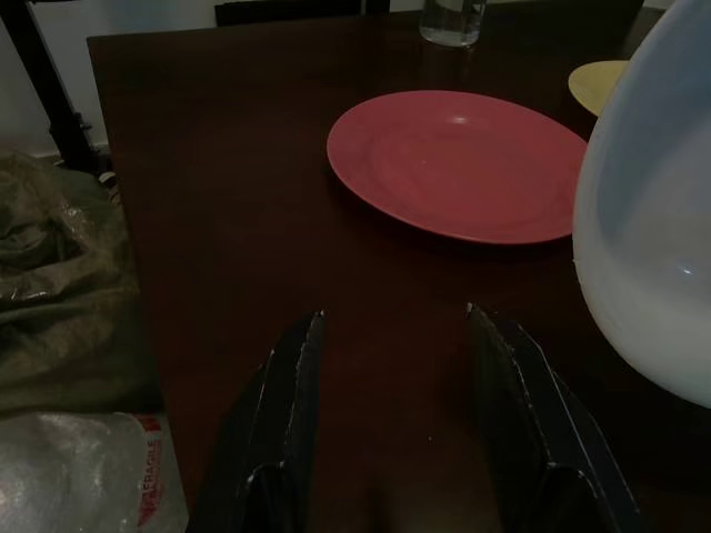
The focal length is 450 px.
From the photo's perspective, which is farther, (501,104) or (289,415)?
(501,104)

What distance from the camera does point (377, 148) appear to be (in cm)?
35.0

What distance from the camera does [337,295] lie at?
0.246 meters

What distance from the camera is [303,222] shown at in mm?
289

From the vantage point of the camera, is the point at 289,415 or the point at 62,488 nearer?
the point at 289,415

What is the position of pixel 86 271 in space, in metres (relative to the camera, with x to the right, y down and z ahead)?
(-0.380, 0.008, 0.617)

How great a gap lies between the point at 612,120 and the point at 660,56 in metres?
0.021

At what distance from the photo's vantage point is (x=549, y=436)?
2.74 inches

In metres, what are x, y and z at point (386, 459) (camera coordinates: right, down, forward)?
(0.010, 0.079, 0.184)

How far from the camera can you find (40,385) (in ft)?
1.923

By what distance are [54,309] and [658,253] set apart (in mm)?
652

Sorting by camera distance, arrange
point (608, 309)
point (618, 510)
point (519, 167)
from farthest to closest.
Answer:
point (519, 167), point (608, 309), point (618, 510)

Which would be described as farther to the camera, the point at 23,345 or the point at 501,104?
the point at 23,345

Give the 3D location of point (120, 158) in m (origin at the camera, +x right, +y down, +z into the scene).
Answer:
(-0.182, -0.081, 0.337)

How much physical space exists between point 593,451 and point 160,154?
0.350m

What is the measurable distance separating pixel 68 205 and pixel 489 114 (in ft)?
2.071

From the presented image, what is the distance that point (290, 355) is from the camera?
0.278ft

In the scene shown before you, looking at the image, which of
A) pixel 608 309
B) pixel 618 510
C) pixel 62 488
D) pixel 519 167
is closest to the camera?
pixel 618 510

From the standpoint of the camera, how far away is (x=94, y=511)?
544mm

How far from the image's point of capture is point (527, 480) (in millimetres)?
71

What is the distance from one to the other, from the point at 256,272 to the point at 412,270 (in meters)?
0.090

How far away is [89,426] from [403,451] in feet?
1.883

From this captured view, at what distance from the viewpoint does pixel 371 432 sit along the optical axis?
0.191 m
